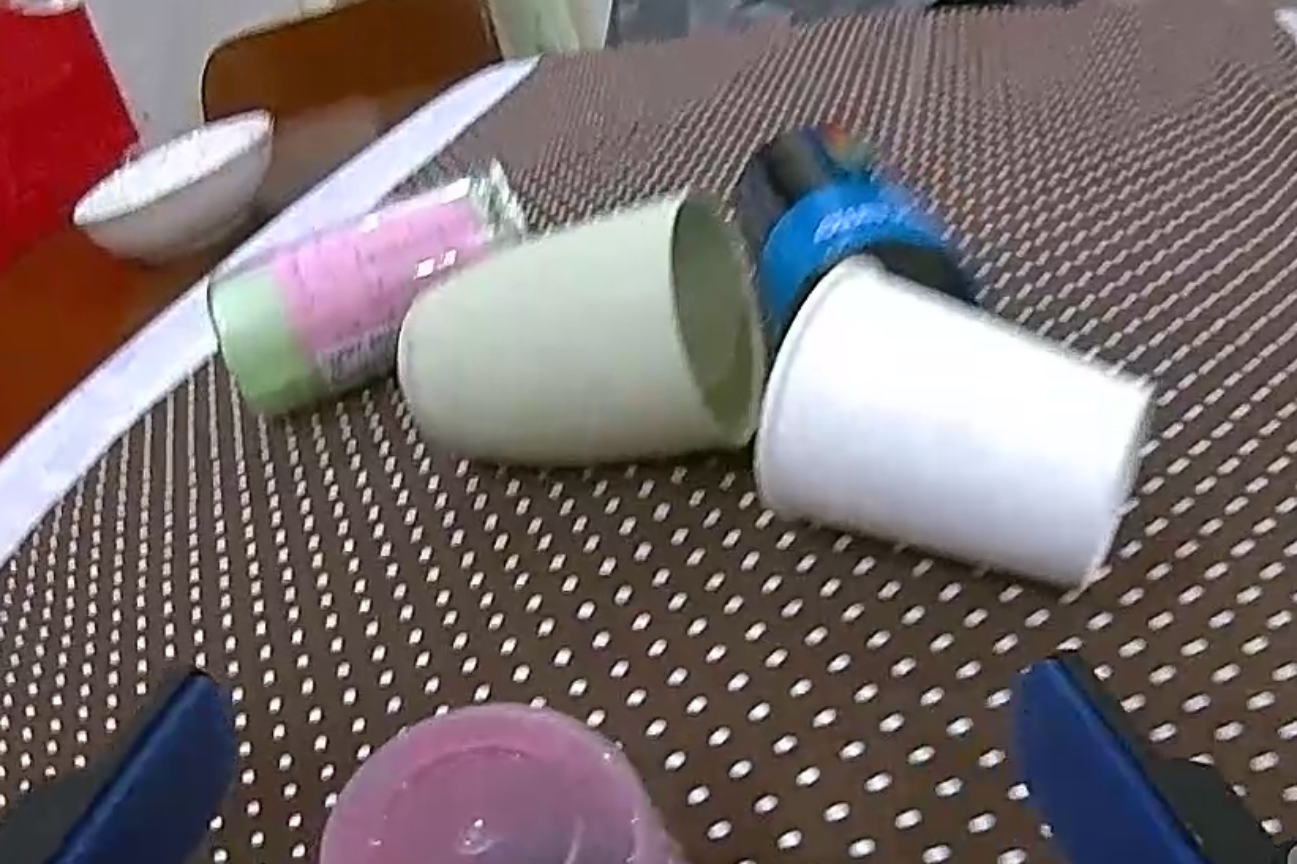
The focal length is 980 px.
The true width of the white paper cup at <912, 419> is 2.3 inches.
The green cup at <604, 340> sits 10.7 inches from the camera.
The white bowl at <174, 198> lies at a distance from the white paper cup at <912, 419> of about 21.8 inches.
